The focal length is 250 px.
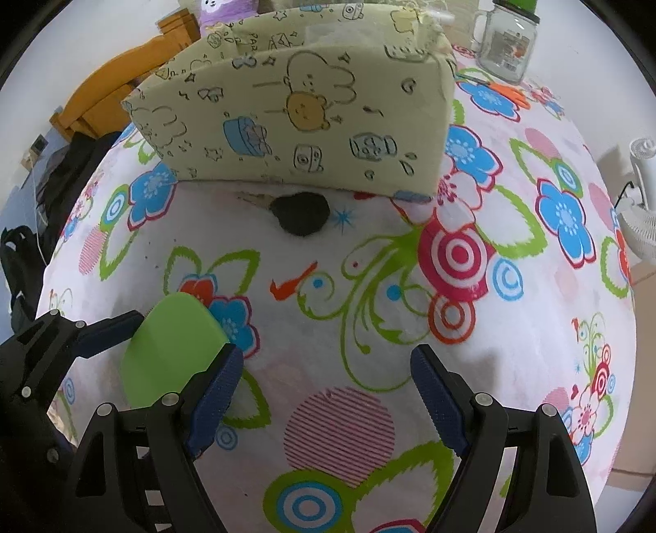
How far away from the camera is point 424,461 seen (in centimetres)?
10.1

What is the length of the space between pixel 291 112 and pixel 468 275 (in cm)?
12.9

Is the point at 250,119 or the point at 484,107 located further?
the point at 484,107

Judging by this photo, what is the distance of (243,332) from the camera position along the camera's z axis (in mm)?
135

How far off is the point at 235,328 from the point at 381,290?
85 mm

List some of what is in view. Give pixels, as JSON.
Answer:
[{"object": "glass jar", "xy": [506, 41]}]

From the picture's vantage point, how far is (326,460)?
10.8 cm

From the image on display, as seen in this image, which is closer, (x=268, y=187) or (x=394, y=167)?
(x=394, y=167)

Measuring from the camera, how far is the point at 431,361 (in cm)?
9.6

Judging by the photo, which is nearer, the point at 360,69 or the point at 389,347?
the point at 360,69

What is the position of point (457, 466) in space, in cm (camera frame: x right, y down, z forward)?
(7.3, 10.2, 9.7)

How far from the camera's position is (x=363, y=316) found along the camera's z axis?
0.430 feet

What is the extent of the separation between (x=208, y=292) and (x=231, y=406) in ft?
0.232

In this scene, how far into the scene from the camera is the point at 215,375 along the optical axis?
0.279 ft

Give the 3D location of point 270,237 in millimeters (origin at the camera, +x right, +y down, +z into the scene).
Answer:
(-34, -27, 153)

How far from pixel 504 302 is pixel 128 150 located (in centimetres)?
43.2

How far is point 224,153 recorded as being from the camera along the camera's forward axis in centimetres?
13.5

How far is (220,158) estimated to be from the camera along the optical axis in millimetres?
141
